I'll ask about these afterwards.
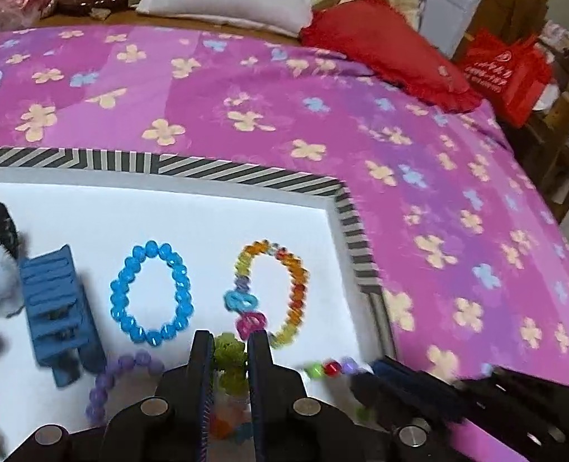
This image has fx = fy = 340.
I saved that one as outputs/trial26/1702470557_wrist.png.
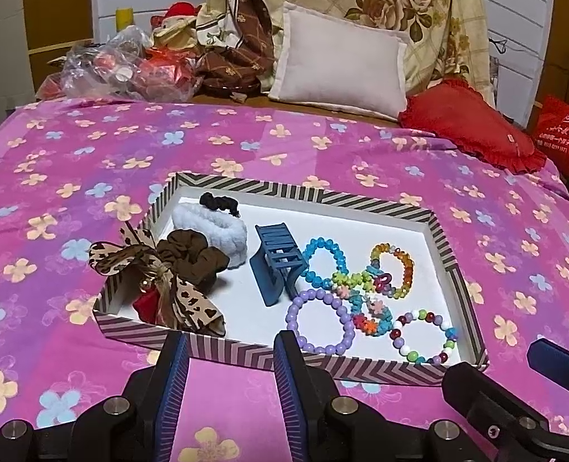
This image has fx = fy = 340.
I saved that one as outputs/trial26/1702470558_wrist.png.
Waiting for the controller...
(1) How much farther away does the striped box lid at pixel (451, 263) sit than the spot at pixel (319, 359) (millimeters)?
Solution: 111 mm more distance.
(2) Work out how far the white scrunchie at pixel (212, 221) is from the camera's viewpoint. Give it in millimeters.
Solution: Somewhere near 327 mm.
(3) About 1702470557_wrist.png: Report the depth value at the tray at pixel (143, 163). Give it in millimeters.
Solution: Close to 233 mm.
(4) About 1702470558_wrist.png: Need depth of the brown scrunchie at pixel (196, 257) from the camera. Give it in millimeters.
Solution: About 283 mm.
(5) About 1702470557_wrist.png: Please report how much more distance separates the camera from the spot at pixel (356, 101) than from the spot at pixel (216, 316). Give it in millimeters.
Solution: Approximately 284 mm.
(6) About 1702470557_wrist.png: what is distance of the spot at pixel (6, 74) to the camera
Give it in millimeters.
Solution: Looks like 308 mm.
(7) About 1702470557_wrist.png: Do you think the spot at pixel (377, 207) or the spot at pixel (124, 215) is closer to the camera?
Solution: The spot at pixel (124, 215), by the look of it.
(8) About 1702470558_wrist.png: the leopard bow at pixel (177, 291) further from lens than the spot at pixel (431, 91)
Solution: No
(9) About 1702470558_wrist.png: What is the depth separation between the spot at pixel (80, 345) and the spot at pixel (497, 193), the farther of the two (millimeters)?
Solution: The gap is 347 mm.
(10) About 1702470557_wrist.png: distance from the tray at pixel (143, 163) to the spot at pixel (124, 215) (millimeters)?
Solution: Roughly 40 mm in a straight line.
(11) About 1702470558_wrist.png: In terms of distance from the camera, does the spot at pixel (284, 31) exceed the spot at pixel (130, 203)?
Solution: Yes
